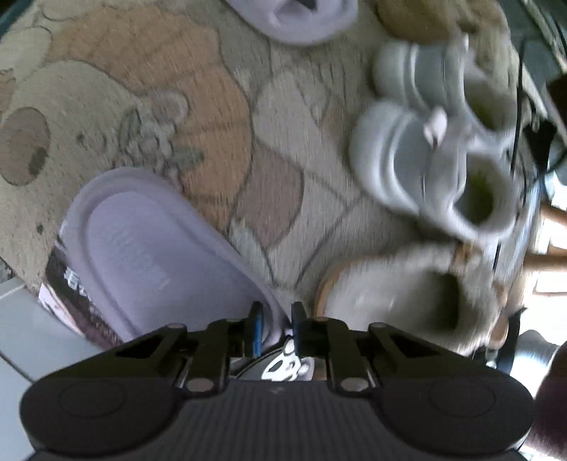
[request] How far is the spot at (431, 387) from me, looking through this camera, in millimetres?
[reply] Looks like 54 millimetres.
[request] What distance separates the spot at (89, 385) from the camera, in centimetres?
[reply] Its depth is about 4.9 centimetres.
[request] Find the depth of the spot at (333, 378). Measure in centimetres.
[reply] Roughly 6.3 centimetres.
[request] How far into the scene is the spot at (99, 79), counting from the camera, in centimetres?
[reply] That's 14.6 centimetres.
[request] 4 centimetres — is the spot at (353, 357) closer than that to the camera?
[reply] no
